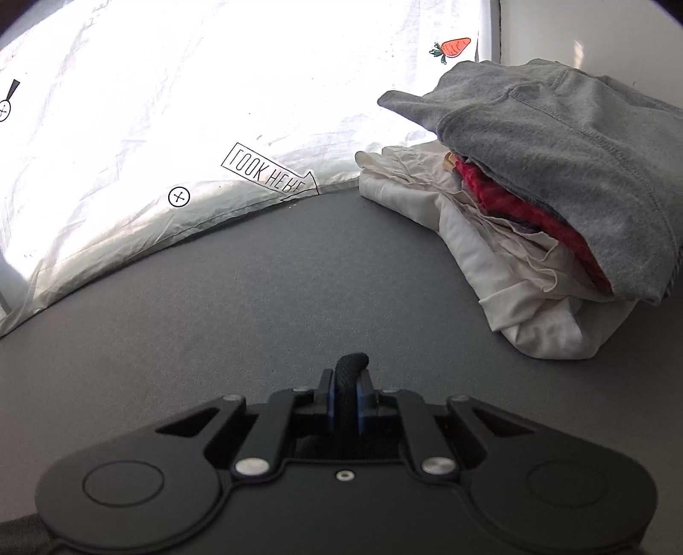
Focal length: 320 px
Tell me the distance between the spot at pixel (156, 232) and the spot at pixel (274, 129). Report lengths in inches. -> About 7.7 in
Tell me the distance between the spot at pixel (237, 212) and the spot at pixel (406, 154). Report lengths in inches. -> About 8.6 in
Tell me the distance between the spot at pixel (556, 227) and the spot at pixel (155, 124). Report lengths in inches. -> About 16.1 in
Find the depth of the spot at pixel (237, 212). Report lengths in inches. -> About 14.4 in
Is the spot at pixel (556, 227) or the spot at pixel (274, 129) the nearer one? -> The spot at pixel (556, 227)
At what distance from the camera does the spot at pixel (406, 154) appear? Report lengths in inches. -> About 13.8 in
